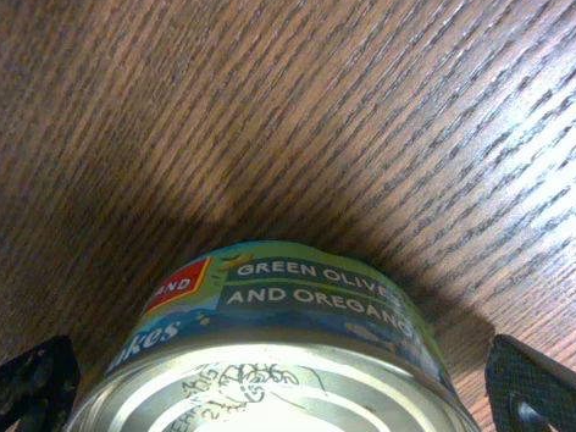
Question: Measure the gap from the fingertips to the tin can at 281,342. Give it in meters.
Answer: roughly 0.04 meters

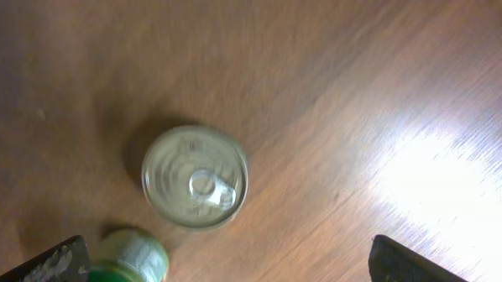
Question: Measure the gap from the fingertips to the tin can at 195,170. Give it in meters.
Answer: roughly 0.10 meters

